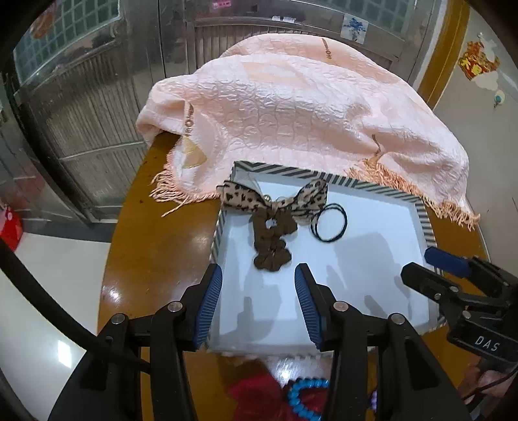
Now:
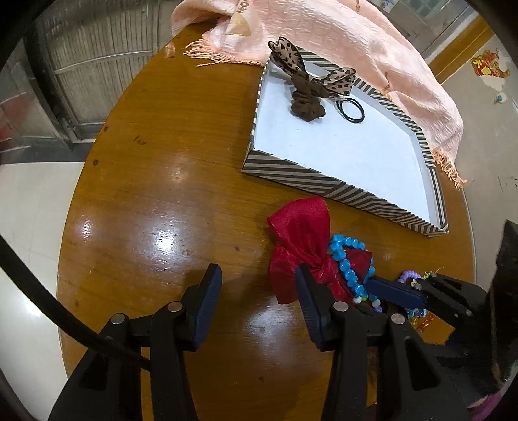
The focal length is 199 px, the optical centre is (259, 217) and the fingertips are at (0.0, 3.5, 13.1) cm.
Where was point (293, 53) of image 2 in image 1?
[247, 191]
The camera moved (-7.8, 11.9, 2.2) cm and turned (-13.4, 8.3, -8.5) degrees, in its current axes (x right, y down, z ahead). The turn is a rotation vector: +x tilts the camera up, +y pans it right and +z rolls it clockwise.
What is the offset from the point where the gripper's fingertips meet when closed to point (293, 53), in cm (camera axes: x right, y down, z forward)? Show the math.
In image 1: (247, 191)
Lens distortion: too large to triangulate
Depth by eye ≈ 18.0 cm
Right of the camera ≈ 4.2 cm
Down from the camera ≈ -20.1 cm
From the fingertips = (right, down, depth) − fingertips = (4.2, -20.1, 18.0) − (0.0, 3.5, 13.1) = (4.2, -23.6, 4.9) cm
Would closing now pinch that exact spot? no
